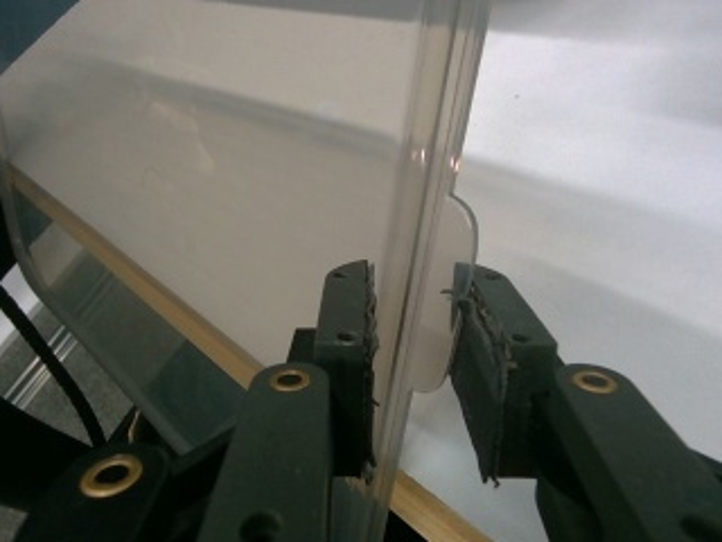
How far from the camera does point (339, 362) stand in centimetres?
7.5

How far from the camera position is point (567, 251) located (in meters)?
0.131

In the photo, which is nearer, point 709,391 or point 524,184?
point 709,391

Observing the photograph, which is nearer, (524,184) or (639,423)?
(639,423)

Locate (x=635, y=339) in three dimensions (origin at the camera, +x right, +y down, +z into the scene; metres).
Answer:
(0.064, 0.016, 0.113)

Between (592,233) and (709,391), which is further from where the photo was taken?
(592,233)

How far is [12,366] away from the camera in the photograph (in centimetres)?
120.7

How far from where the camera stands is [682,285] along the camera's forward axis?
115 millimetres

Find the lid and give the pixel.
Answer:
[231, 170]

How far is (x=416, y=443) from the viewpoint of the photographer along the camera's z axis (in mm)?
121

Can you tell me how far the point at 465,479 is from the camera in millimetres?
114

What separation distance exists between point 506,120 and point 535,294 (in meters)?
0.064

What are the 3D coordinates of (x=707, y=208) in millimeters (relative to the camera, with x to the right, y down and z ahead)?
(87, -16, 121)

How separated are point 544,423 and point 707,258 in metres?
0.078

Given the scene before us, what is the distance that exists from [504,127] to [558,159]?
0.074 ft

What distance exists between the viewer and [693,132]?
13.2 centimetres

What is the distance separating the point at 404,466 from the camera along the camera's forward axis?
12.0cm
